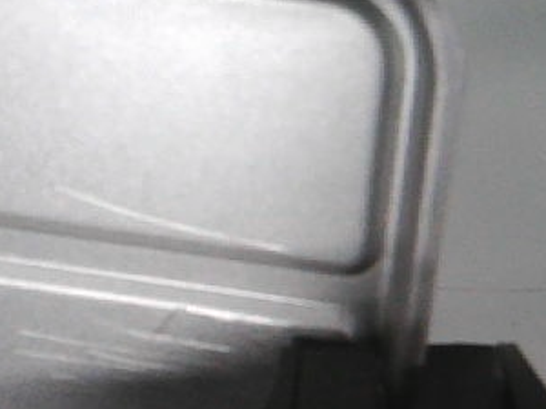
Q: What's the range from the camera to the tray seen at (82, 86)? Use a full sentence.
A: The range from the camera to the tray seen at (82, 86) is 4.8 inches.
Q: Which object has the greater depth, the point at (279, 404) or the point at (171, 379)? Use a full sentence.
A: Ranking the point at (279, 404) and the point at (171, 379) by depth, the farther comes out as the point at (171, 379).
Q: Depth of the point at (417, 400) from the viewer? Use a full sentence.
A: The point at (417, 400) has a depth from the camera of 3.9 inches.
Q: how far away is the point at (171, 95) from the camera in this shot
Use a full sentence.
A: In this image, the depth of the point at (171, 95) is roughly 4.7 inches.
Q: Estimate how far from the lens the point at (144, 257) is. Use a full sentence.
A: The camera's distance to the point at (144, 257) comes out to 5.0 inches.
